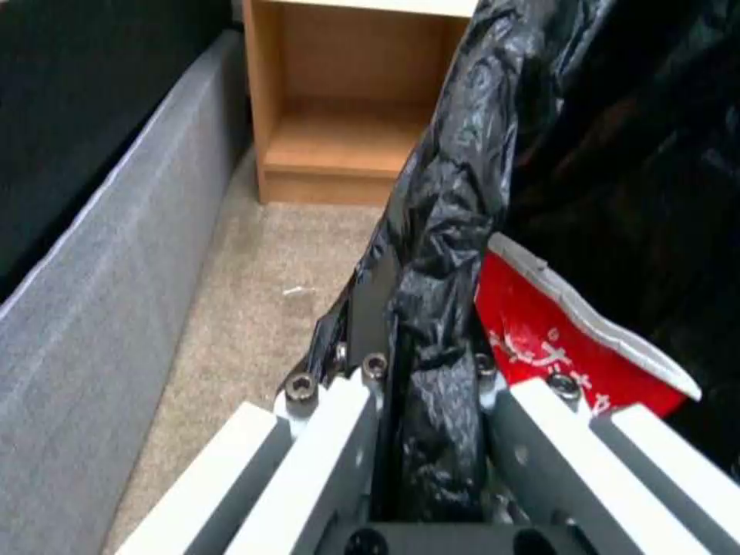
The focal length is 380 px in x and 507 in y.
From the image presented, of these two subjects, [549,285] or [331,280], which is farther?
[331,280]

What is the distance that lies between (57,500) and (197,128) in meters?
0.402

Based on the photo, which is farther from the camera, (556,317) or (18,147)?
(18,147)

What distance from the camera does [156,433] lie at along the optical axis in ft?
1.387

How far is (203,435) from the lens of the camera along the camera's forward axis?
427 mm

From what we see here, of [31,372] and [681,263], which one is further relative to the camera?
[31,372]

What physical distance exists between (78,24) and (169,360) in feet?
0.921

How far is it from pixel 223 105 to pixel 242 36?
0.705 feet

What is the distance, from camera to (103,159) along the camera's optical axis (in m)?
0.399

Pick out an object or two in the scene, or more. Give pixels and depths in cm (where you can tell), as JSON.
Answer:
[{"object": "black bag", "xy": [448, 230]}, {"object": "red packet", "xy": [570, 339], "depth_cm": 23.0}]

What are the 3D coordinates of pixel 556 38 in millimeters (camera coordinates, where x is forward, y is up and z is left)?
(131, 63, -67)

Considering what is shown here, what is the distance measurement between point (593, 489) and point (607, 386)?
19.5cm

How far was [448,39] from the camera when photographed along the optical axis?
840mm

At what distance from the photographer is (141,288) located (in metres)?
0.395

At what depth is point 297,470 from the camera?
0.068 m

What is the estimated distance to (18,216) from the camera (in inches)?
11.58

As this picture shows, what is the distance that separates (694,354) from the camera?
209 mm

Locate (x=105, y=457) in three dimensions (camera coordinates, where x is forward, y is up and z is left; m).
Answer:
(0.342, -0.126, 0.240)
